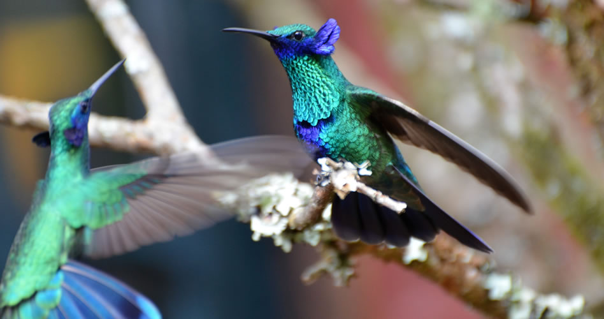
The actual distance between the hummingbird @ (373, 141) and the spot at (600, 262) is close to 23.4 centimetres.
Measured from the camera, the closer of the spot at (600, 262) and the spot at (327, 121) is the spot at (327, 121).
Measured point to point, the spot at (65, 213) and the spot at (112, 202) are 2.2 centimetres apart.
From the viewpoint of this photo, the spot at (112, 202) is 43.1 centimetres away.
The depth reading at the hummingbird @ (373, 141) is 38.5 centimetres.
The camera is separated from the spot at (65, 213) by 43.0 centimetres.
